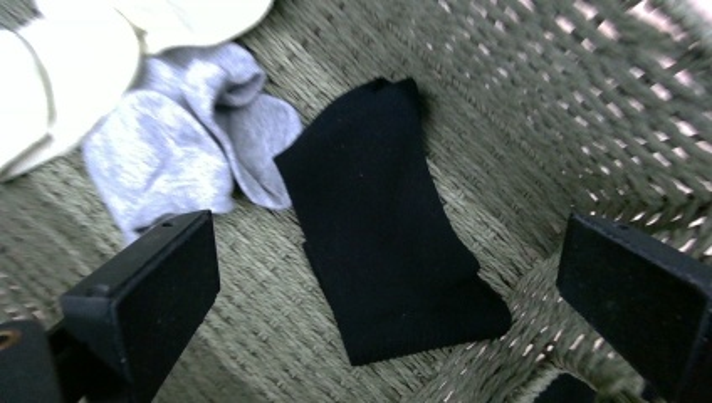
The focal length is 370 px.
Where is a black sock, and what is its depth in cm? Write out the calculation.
Position in the image: (387, 227)
Edge pixels: (333, 100), (434, 348)
Size in the image = √((434 − 333)² + (348 − 100)²) = 268 px
True size ≈ 13.9 cm
Depth = focal length × true size ÷ size in the image = 370 × 13.9 ÷ 268 = 19.2 cm
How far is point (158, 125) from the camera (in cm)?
17.5
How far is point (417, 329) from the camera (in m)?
0.18
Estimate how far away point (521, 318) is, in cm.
18.1
